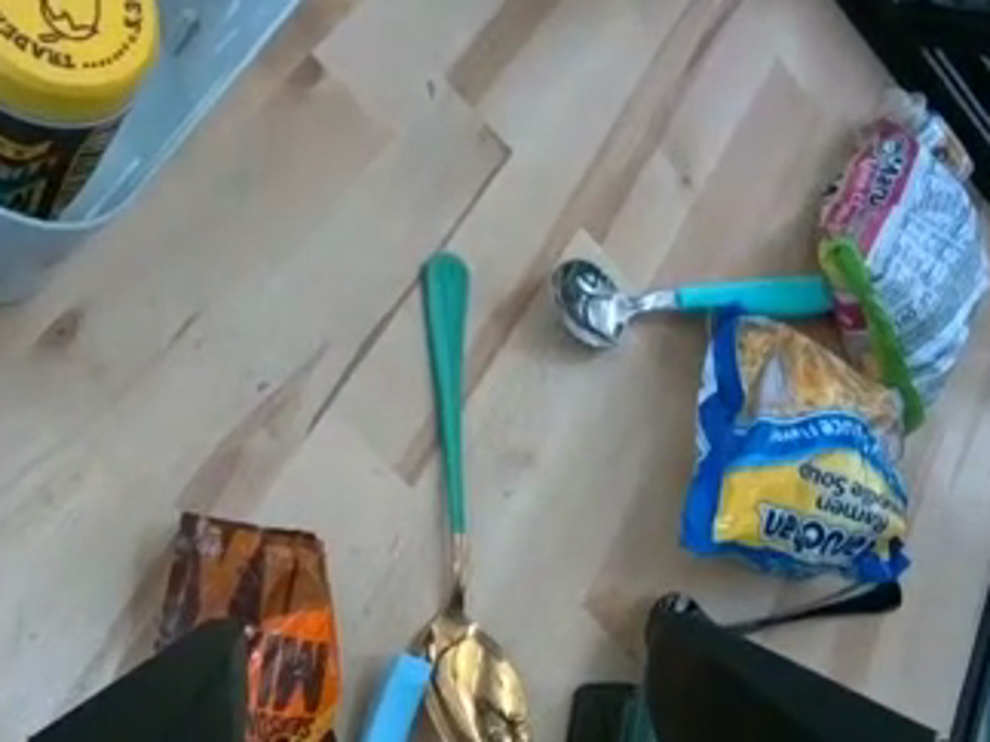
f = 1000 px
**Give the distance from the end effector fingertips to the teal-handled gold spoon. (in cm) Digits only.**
23.5

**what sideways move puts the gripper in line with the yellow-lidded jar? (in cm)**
left by 8.0

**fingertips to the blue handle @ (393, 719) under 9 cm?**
no

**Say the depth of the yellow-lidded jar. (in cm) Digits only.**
20.6

